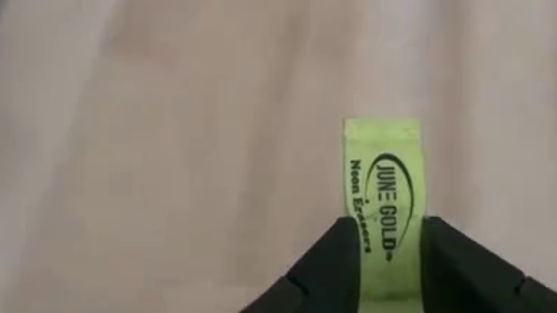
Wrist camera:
Question: What's the camera depth reading for the point at 261,257?
Answer: 14.9 centimetres.

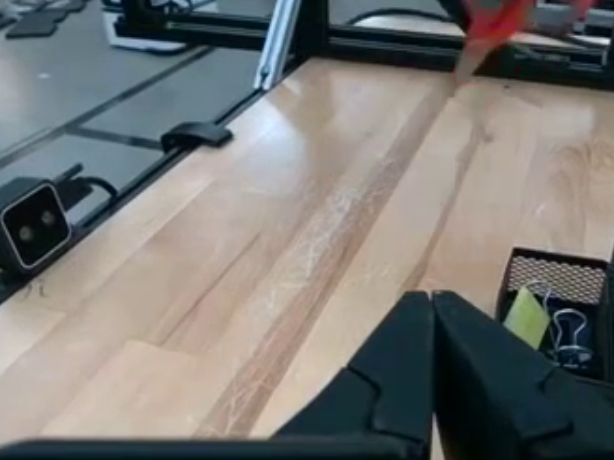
Question: What's the camera depth reading for the point at 450,158?
Answer: 48.7 centimetres.

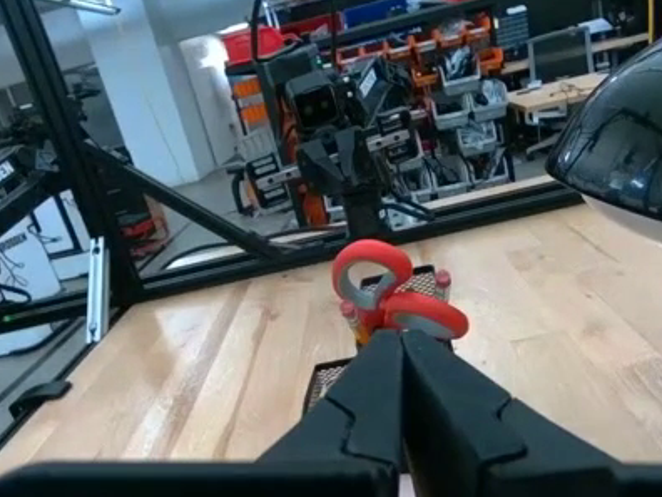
Question: What's the camera depth reading for the point at 504,174?
Answer: 221.5 centimetres.

